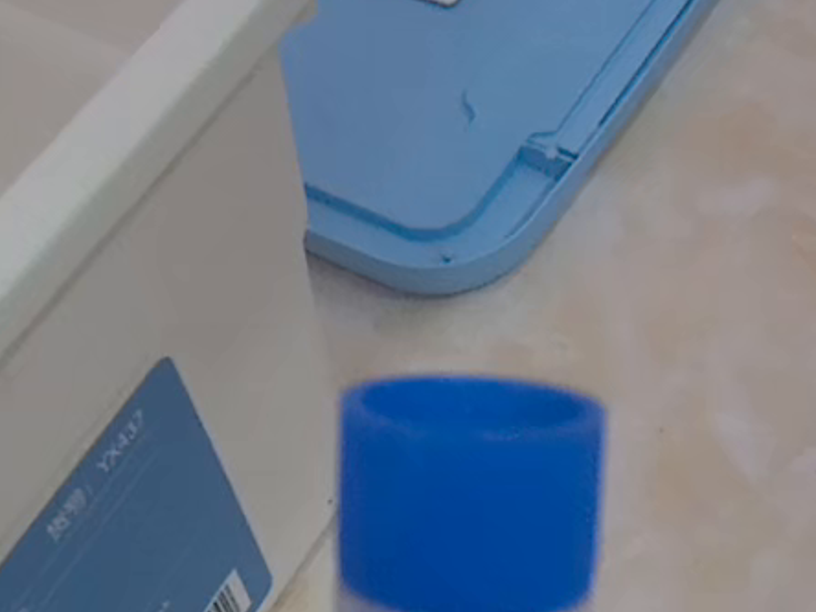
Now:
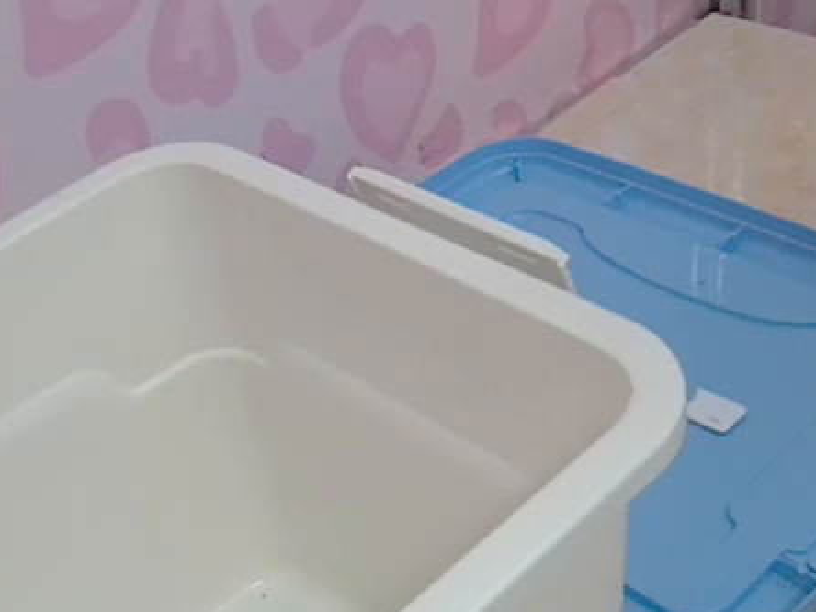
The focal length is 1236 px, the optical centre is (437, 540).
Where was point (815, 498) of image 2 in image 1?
[562, 68]
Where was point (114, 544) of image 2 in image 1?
out of view
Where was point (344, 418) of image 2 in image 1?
out of view
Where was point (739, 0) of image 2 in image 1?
out of view
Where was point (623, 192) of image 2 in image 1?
out of view
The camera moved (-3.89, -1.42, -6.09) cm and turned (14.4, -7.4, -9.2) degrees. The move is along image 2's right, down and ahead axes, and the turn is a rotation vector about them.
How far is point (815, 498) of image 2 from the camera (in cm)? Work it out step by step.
In image 1: (562, 68)
Lens distortion: small, but non-square pixels can throw off triangulation
Depth ≈ 49.8 cm
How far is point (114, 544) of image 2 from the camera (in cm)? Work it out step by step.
In image 1: out of view, so can't triangulate
Depth ≈ 46.0 cm
